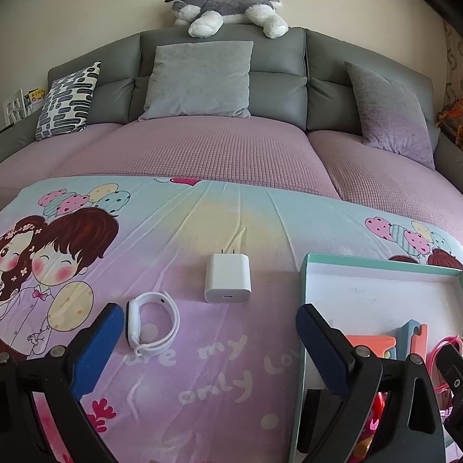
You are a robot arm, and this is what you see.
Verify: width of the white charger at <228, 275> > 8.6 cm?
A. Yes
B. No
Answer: B. No
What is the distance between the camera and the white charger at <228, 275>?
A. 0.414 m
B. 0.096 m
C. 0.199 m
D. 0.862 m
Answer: C. 0.199 m
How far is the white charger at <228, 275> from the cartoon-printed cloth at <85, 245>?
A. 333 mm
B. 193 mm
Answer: B. 193 mm
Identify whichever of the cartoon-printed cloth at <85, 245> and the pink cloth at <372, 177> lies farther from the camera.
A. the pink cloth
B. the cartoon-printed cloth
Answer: A. the pink cloth
